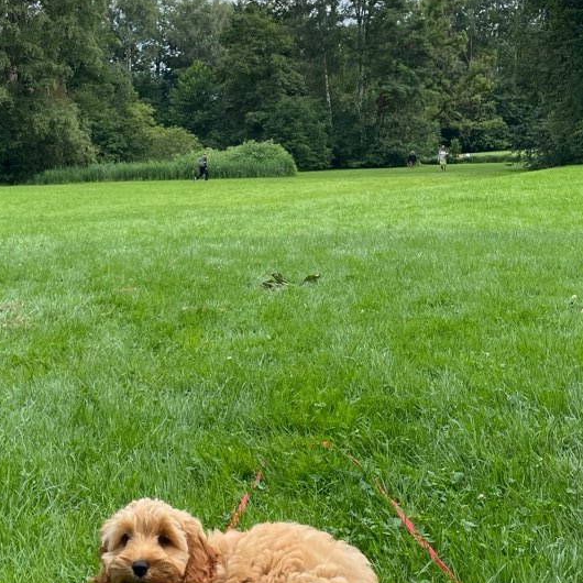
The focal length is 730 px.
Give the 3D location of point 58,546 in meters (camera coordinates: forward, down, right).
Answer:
(2.35, 0.80, -0.74)

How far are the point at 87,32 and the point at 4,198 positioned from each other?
21636mm

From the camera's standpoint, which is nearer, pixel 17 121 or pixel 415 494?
pixel 415 494

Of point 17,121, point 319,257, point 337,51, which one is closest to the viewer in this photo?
point 319,257

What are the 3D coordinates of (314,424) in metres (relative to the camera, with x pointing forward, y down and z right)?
(3.38, 0.59, 0.10)

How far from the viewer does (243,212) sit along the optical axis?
15.7m

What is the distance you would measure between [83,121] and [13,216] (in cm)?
2932

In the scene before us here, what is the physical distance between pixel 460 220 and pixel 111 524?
1133cm

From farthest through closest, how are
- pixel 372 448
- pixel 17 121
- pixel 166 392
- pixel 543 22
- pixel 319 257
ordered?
1. pixel 17 121
2. pixel 543 22
3. pixel 319 257
4. pixel 166 392
5. pixel 372 448

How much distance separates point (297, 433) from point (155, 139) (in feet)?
155

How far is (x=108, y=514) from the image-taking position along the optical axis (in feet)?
8.64

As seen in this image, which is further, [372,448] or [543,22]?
[543,22]

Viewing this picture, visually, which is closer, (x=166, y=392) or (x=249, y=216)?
(x=166, y=392)

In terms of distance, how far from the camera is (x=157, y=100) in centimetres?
6464

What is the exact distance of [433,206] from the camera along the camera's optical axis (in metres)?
15.4

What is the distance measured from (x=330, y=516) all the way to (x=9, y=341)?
309cm

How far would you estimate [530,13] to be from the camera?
3419cm

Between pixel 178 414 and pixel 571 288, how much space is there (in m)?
3.98

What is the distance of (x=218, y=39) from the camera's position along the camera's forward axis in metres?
66.7

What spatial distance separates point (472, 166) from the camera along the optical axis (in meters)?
47.0

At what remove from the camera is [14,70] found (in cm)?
4009

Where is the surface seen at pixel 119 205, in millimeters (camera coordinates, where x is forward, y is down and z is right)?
(19752, -2388, -4734)

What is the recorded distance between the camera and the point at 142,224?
1328 centimetres
